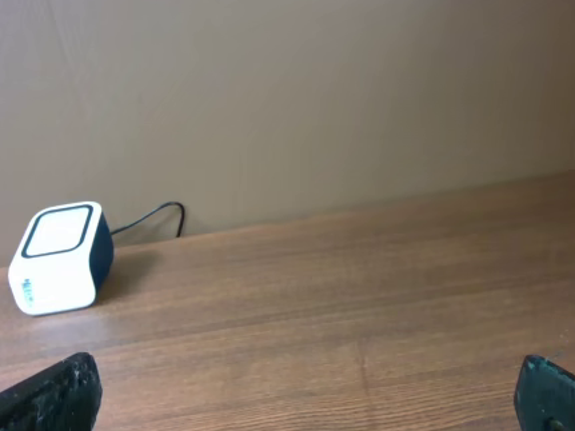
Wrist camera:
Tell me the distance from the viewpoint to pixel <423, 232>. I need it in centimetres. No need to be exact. 54 centimetres
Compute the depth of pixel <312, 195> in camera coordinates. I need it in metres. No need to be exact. 0.64 metres
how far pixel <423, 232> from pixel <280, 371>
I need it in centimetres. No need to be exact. 28 centimetres
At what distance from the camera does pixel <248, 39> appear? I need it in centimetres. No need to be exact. 56 centimetres
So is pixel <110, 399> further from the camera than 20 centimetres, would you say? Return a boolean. true
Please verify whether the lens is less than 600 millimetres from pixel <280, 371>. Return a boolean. true
